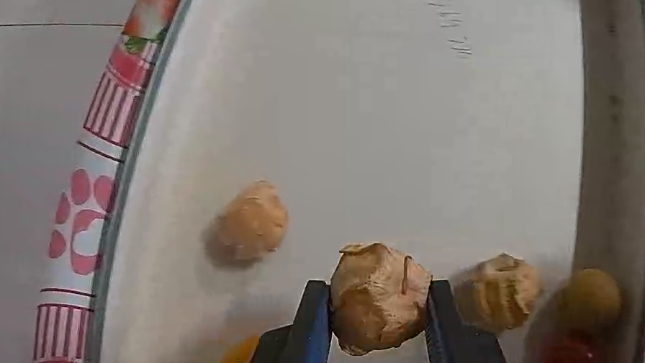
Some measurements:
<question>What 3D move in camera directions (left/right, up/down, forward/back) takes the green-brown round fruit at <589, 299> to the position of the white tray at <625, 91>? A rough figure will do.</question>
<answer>Right: 1 inch, up: 4 inches, forward: 1 inch</answer>
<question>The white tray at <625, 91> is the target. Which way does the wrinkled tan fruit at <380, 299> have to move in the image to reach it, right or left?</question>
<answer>Right</answer>
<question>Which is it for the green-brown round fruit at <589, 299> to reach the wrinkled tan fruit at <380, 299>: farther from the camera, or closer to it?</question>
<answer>Closer</answer>
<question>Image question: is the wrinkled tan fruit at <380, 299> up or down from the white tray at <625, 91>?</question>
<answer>Down</answer>
